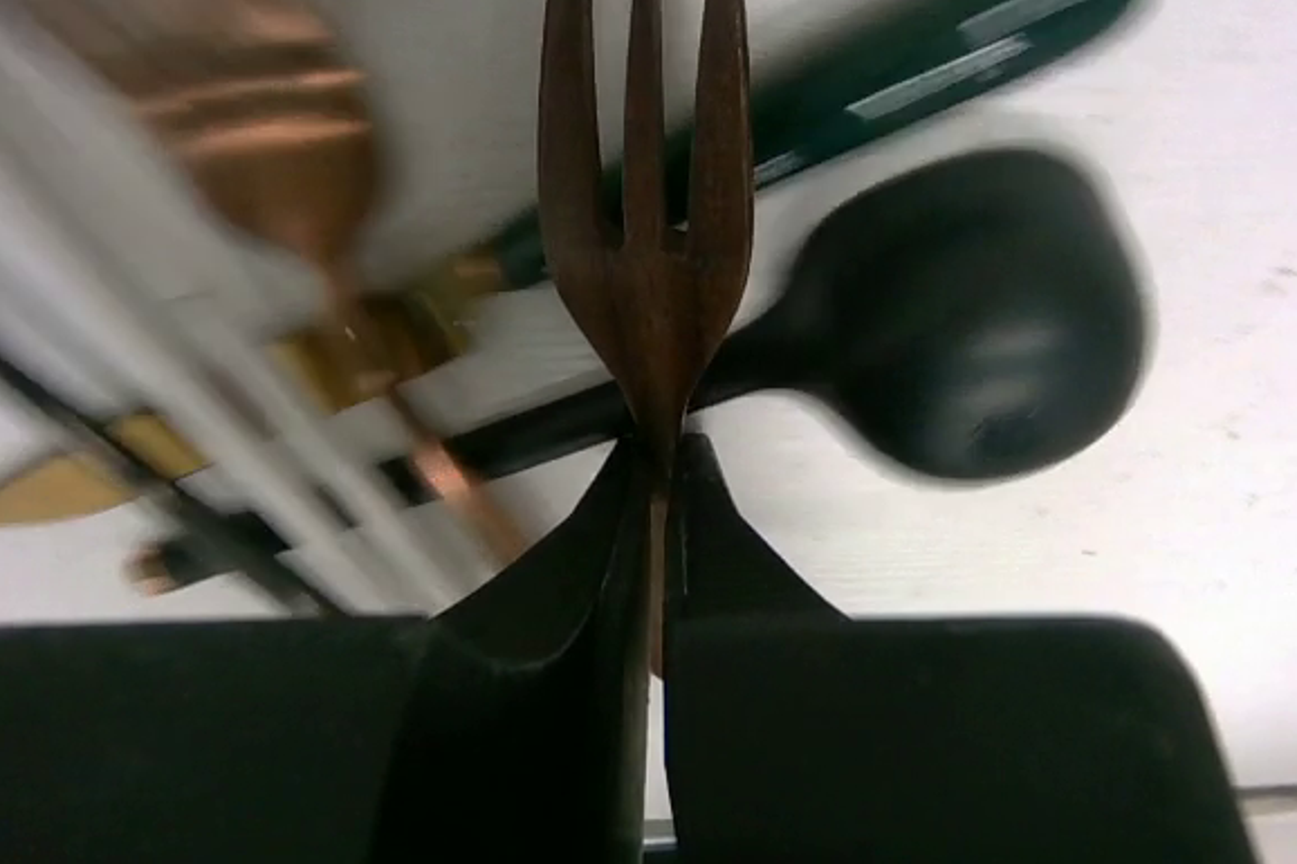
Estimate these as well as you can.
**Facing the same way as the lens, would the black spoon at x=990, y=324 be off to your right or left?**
right

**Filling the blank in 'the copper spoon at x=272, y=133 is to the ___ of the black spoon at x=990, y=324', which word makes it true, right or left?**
left

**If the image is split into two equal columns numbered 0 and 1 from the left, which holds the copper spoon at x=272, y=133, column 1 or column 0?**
column 0

